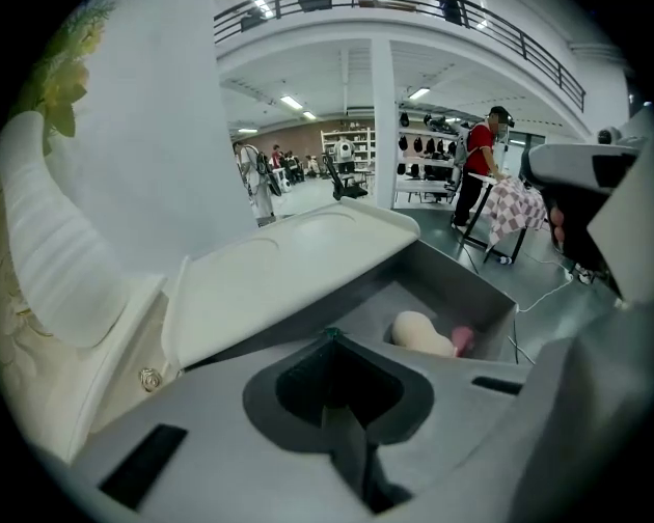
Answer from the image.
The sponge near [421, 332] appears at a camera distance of 4.1 inches.
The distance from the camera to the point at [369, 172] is 126.8 inches.
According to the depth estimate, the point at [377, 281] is 7.3 inches from the camera.
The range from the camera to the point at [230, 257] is 6.0 inches.
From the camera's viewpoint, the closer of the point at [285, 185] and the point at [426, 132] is the point at [426, 132].
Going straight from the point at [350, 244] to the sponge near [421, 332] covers 3.9 inches.
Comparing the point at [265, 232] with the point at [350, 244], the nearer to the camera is the point at [350, 244].
